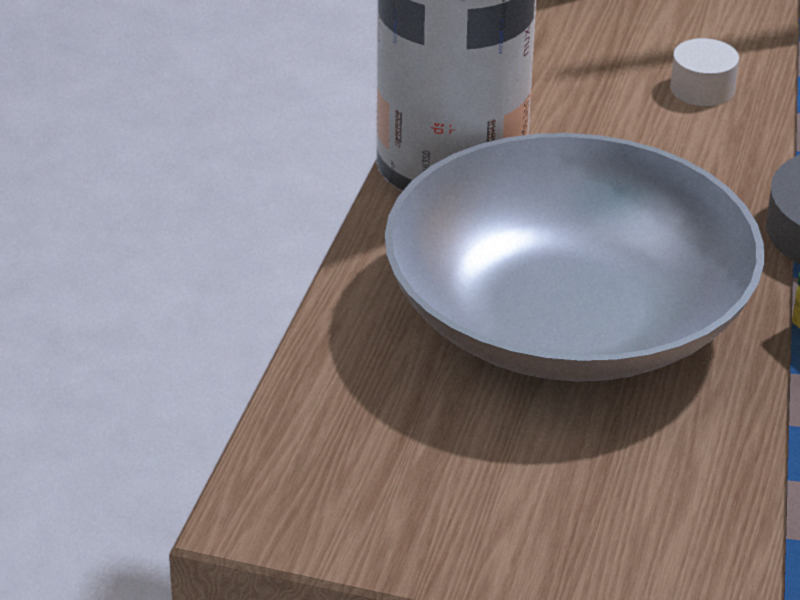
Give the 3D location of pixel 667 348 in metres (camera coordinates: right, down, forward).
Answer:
(0.100, 0.018, 0.850)

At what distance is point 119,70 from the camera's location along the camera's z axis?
2257 millimetres

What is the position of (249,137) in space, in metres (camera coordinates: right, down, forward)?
(-0.143, -0.154, 2.167)

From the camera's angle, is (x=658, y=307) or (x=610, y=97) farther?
(x=610, y=97)

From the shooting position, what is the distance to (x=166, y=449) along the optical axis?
5.973 ft

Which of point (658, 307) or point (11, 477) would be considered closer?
point (658, 307)

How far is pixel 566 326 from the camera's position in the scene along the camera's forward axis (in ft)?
2.993

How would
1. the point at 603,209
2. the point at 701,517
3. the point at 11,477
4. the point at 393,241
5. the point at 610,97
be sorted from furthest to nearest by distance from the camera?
the point at 11,477
the point at 610,97
the point at 603,209
the point at 393,241
the point at 701,517

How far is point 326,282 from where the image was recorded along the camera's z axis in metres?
0.939

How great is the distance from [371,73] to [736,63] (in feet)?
4.054

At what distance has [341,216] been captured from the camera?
207.0 cm

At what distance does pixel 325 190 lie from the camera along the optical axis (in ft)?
6.893

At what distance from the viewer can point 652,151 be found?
952 millimetres

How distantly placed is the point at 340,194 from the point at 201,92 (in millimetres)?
218

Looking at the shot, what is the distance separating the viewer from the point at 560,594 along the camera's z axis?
80.1cm

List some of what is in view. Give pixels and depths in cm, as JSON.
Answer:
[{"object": "bowl", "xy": [574, 254], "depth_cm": 95.0}]

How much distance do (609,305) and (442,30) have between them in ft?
0.427

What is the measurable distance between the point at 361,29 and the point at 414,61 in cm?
139.6
